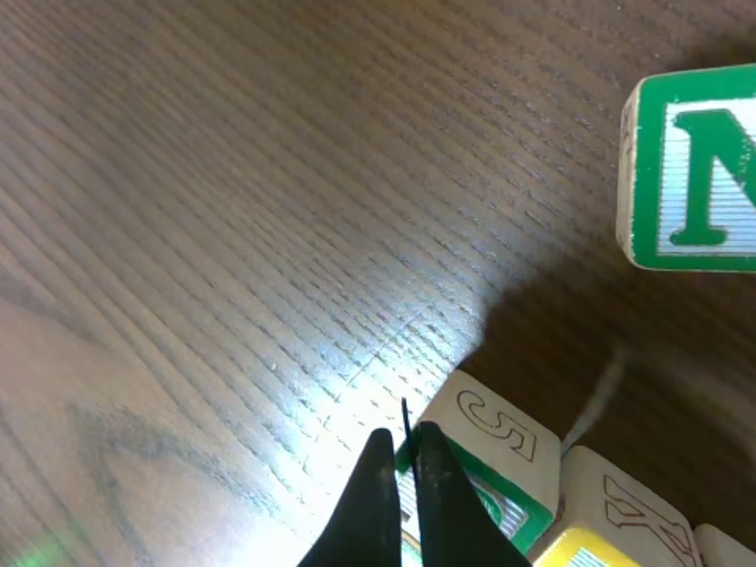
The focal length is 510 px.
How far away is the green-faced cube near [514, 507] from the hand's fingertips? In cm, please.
2.3
